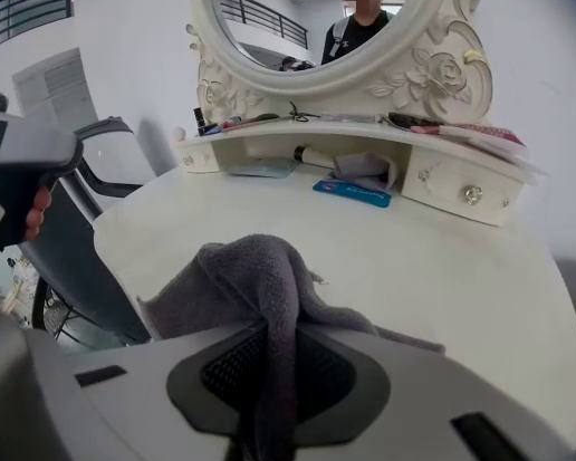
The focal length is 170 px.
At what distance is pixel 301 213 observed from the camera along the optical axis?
0.716 feet

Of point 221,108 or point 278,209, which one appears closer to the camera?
point 278,209

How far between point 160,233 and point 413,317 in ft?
1.09

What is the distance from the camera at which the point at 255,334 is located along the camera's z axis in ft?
0.26

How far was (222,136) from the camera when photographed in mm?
297

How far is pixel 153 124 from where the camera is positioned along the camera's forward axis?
23.80 inches

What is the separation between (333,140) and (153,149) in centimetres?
96.1

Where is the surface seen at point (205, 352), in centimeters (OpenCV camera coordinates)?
(-3.5, 5.2, 5.8)

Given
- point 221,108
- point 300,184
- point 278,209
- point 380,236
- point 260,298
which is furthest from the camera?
point 221,108

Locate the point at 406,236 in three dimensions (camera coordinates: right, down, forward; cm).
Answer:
(13.2, 0.5, 16.7)

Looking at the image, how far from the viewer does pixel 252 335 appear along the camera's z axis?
0.08 metres

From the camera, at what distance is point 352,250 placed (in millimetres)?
164

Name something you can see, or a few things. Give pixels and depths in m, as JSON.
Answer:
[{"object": "cloth", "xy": [256, 290], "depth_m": 0.100}]

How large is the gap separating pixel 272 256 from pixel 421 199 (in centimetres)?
22.7

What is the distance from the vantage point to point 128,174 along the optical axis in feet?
1.65

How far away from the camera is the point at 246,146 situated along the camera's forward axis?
424mm

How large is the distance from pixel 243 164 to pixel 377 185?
0.29 m

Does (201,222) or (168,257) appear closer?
(168,257)
